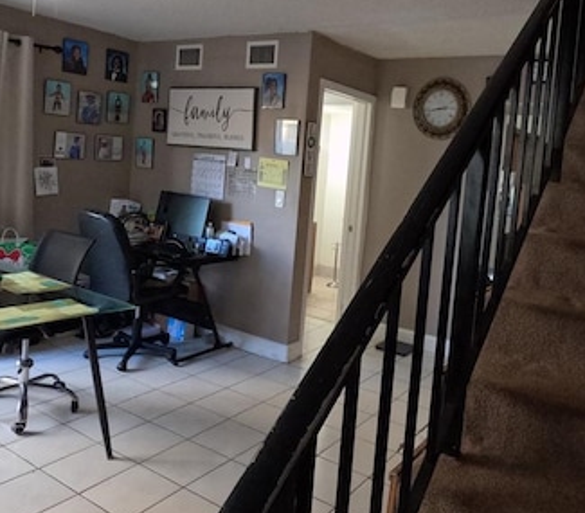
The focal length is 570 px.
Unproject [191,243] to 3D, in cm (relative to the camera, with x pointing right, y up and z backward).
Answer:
(-72, 11, -427)

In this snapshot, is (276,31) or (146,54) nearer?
(276,31)

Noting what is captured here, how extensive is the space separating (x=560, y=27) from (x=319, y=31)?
206 cm

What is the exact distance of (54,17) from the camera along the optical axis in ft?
13.1

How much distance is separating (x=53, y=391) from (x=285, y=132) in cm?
210

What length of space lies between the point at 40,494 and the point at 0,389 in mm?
997

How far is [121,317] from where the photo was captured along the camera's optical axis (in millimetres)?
3576

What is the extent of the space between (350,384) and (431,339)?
12.1 feet

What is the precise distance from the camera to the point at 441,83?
4181 millimetres

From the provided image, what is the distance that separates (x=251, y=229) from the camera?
13.7 ft

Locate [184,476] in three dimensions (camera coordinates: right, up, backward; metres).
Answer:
(-0.45, -0.94, -2.63)

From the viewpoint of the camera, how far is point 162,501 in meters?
2.45

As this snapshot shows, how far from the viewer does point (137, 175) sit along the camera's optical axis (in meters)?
4.81

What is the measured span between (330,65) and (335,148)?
2.35 metres

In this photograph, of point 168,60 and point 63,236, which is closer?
point 63,236

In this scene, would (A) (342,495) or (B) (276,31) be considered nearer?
(A) (342,495)

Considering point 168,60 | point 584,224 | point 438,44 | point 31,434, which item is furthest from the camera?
point 168,60

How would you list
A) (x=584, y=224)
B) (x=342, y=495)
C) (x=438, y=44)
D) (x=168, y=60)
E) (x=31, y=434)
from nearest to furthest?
(x=342, y=495), (x=584, y=224), (x=31, y=434), (x=438, y=44), (x=168, y=60)

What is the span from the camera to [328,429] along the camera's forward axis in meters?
3.16

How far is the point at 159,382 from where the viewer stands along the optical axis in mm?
3616

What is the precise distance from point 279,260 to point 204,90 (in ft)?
4.66

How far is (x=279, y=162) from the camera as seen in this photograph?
394cm

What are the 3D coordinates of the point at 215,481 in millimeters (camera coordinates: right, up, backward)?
(-316, -949, -2592)
